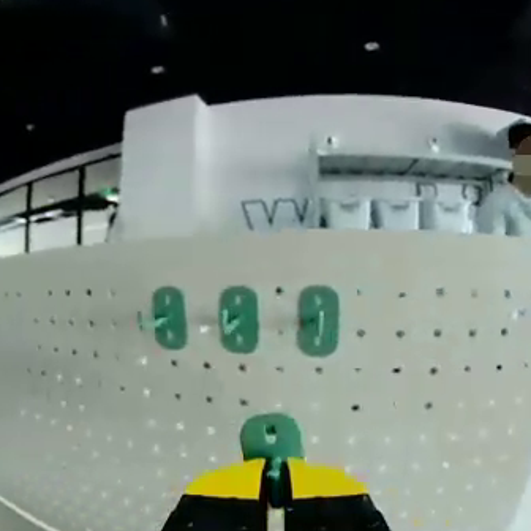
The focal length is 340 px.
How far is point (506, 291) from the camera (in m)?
0.189
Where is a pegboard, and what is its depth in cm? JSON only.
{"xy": [95, 422], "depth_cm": 25.9}
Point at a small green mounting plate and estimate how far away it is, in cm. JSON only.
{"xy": [239, 301], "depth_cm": 22.1}
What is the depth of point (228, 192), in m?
2.737
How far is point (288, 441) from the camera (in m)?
0.126
